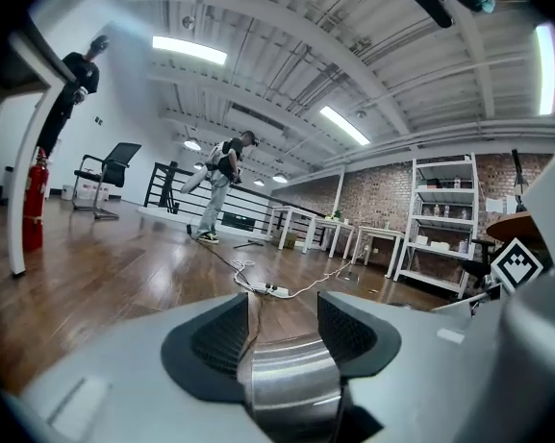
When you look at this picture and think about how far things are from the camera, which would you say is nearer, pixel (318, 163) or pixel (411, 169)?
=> Looks like pixel (411, 169).
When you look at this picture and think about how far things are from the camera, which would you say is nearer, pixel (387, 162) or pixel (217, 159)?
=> Looks like pixel (217, 159).
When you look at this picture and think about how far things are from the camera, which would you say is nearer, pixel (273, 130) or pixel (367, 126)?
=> Looks like pixel (367, 126).
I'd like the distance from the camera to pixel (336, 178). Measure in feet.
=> Roughly 14.0 ft from the viewpoint.
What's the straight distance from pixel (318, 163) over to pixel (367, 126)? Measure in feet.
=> ~8.5 ft
